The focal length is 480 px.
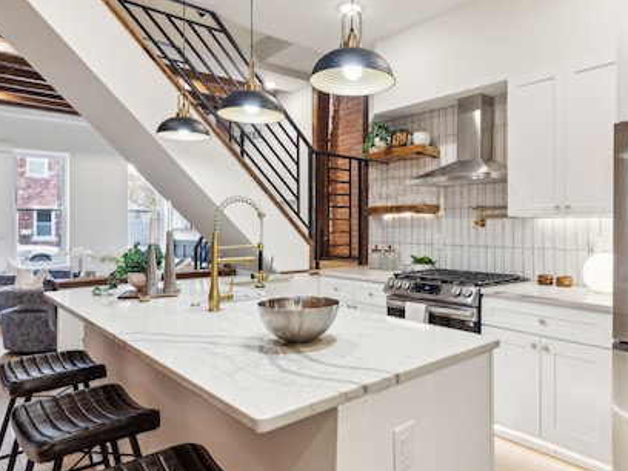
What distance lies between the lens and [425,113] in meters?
4.21

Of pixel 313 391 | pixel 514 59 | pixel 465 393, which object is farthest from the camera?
pixel 514 59

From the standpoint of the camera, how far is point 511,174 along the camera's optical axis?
3173 millimetres

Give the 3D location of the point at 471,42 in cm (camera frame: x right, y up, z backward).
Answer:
(119, 145, -346)

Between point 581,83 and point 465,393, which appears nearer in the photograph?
point 465,393

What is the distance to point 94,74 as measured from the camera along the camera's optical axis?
3.40 metres

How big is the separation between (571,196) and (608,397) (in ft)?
3.81

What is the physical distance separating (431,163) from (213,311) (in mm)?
2572

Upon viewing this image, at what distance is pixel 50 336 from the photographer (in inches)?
213

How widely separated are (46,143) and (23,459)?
6202 mm

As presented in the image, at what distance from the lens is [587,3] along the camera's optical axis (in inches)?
108

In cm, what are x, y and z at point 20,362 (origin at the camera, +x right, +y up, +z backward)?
(-136, -59, -244)

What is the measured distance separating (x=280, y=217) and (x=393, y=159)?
114cm

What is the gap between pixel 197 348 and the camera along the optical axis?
170 centimetres

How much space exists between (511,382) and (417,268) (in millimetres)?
1378

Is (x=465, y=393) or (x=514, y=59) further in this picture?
(x=514, y=59)

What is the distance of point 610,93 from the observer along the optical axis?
8.52ft

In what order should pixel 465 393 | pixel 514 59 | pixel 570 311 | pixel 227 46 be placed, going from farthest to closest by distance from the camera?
1. pixel 227 46
2. pixel 514 59
3. pixel 570 311
4. pixel 465 393

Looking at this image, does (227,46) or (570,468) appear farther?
(227,46)

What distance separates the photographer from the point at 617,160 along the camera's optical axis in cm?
222

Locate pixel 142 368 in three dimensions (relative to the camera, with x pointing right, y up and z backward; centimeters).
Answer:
(-78, -62, -237)

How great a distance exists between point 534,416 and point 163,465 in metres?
2.22

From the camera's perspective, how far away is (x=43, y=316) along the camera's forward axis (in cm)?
537
